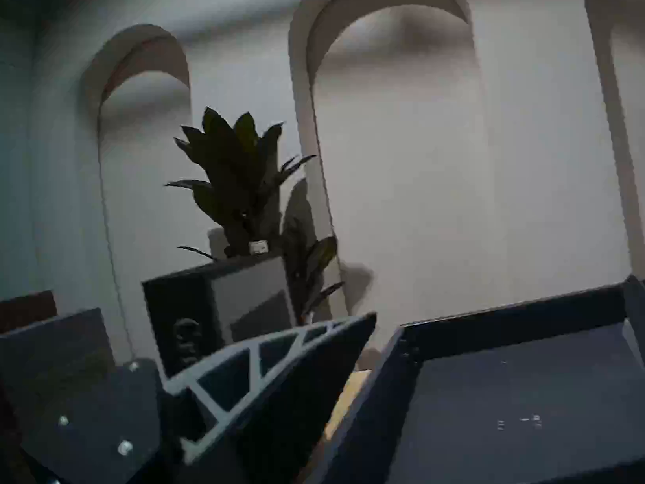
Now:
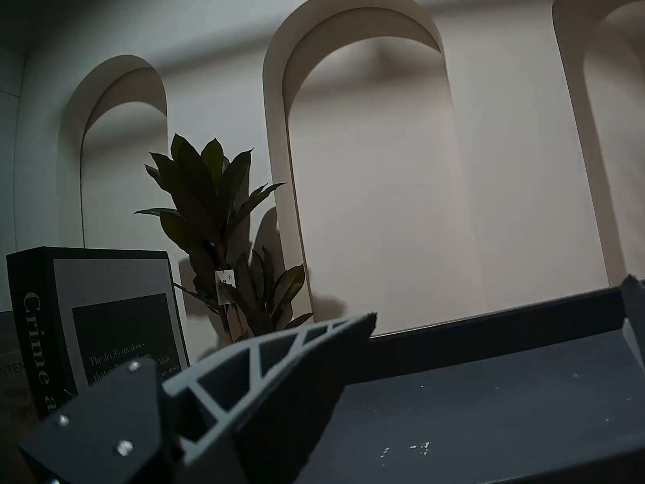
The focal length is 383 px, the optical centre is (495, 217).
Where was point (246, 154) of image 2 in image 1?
[278, 127]
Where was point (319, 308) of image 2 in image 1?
[348, 278]
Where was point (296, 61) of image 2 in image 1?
[320, 30]
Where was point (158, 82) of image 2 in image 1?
[179, 51]
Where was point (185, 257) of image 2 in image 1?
[217, 227]
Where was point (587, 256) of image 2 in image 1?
[609, 234]
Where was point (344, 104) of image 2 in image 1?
[369, 74]
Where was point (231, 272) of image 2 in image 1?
[264, 243]
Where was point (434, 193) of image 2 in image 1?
[460, 165]
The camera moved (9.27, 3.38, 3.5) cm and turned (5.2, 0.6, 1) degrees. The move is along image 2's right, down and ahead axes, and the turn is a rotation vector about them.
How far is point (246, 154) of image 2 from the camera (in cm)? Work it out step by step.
Match in image 1: (278, 127)
Lens distortion: too large to triangulate
Depth: about 130.8 cm
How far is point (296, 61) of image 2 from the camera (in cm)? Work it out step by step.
Match in image 1: (320, 30)
Lens distortion: too large to triangulate
Depth: about 174.9 cm
